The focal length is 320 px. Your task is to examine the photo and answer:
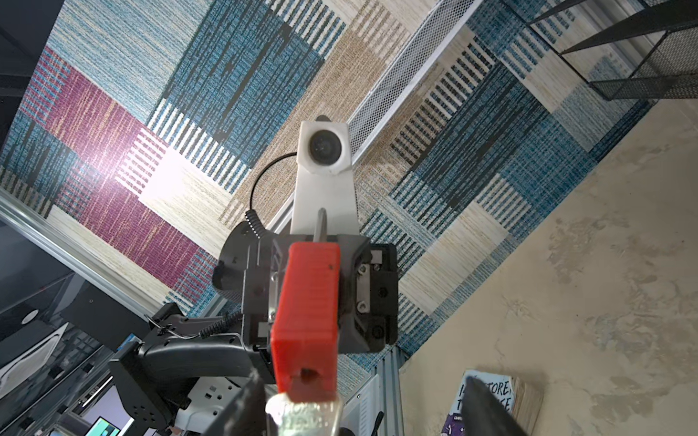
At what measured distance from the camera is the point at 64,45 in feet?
2.121

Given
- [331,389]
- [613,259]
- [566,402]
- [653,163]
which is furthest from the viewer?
[653,163]

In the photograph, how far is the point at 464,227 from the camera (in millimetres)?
685

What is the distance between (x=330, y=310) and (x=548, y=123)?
0.664m

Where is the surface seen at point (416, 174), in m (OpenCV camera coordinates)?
(0.141, -0.084, 0.664)

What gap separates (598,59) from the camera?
57.6 centimetres

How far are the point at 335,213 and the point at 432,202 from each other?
0.502 meters

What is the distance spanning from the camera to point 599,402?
12.99 inches

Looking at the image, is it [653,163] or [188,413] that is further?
[653,163]

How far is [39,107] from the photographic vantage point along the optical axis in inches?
27.03

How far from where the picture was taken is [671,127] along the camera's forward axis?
1.529ft

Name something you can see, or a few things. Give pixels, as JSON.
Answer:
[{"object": "key", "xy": [304, 420]}]

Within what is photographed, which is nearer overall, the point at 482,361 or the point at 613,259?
the point at 613,259

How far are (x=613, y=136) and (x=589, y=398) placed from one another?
0.501m

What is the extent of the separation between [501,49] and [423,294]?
1.631 ft

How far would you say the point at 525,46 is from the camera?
0.580 m

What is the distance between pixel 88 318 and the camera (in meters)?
0.853

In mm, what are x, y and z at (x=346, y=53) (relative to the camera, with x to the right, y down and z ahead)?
(-4, -292, 608)
